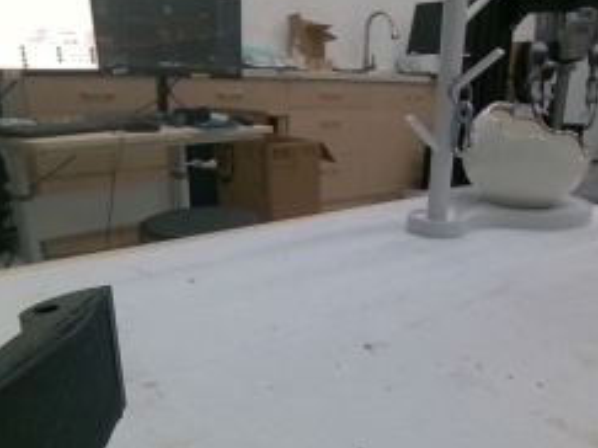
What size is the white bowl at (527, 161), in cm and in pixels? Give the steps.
Physical size ≈ 11.4 cm
Opposite edges: (476, 141), (575, 187)
Size in pixels = √((575 - 476)² + (187 - 141)²) = 109 px
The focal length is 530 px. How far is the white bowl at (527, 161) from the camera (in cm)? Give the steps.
Distance from the camera = focal length · physical size / size in pixels = 530 · 11.4 / 109 = 55.4 cm
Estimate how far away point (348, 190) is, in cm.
323.6
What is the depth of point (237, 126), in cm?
165.3
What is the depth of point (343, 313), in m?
0.331
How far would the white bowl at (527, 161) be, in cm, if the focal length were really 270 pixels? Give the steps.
Distance from the camera = focal length · physical size / size in pixels = 270 · 11.4 / 109 = 28.2 cm
